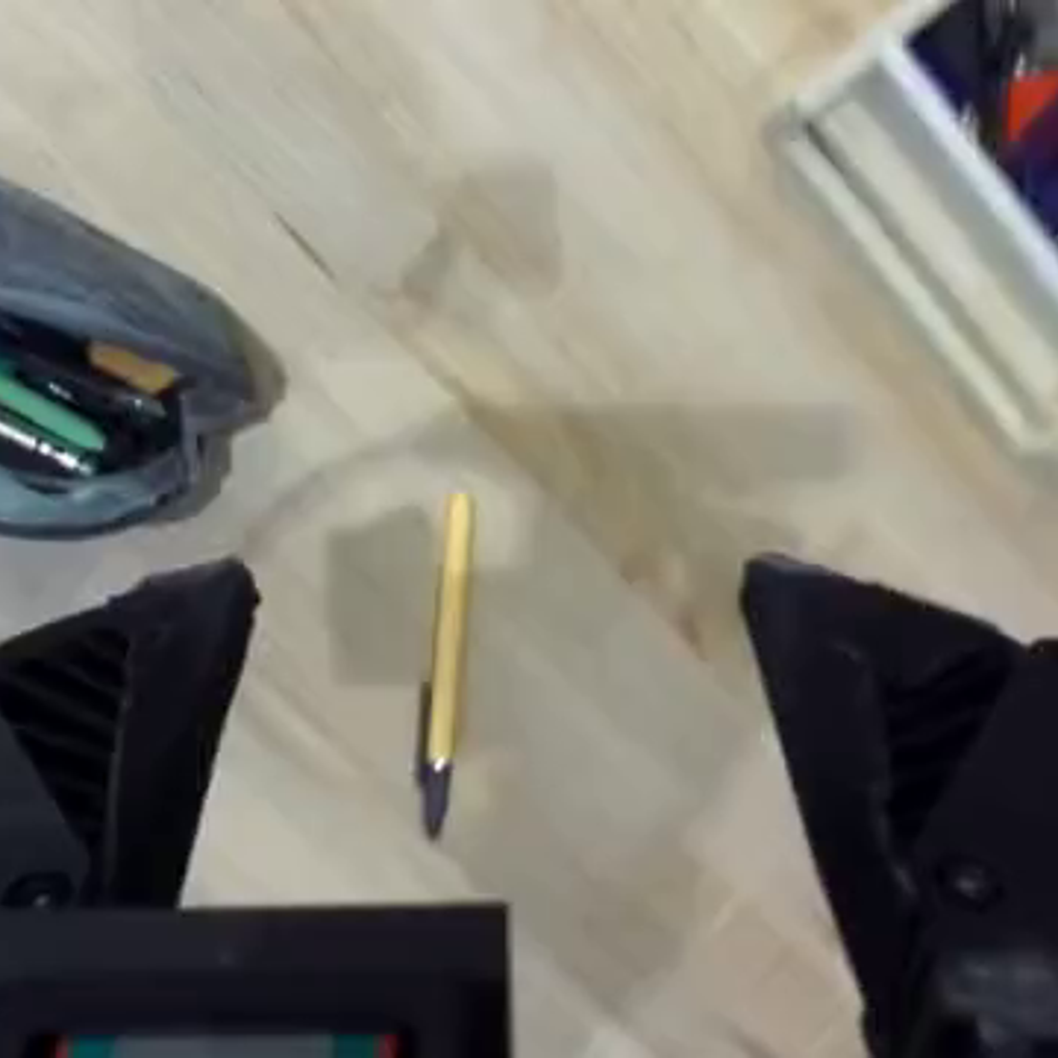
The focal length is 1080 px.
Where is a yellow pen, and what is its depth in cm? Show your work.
Position in the image: (456, 562)
Edge pixels: (427, 832), (466, 496)
Size in pixels = √((466 − 427)² + (832 − 496)²) = 338 px
True size ≈ 14.0 cm
Distance = focal length × true size ÷ size in pixels = 1080 × 14.0 ÷ 338 = 44.7 cm
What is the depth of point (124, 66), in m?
0.415
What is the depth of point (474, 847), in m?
0.452
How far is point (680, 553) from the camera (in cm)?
44.7
